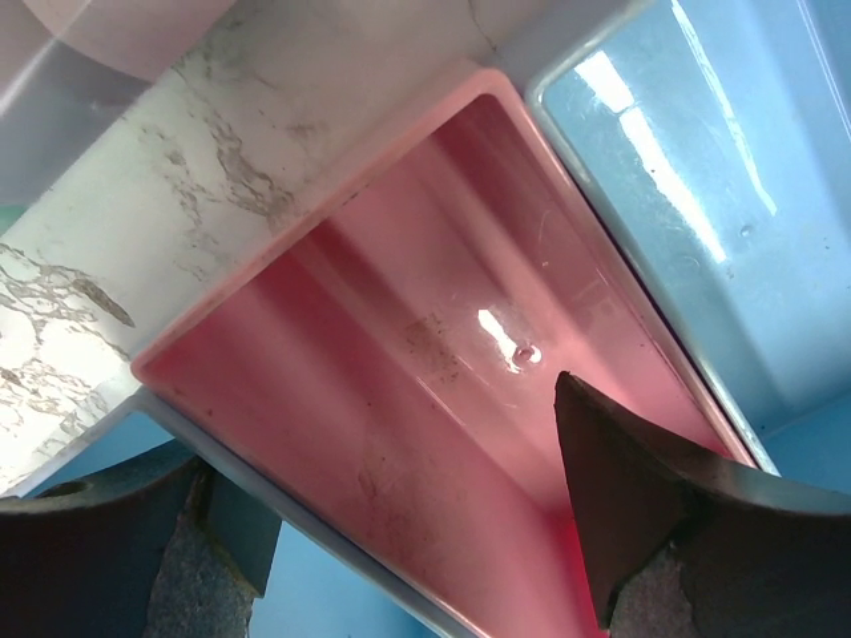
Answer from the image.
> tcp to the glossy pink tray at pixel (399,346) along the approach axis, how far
~1.7 centimeters.
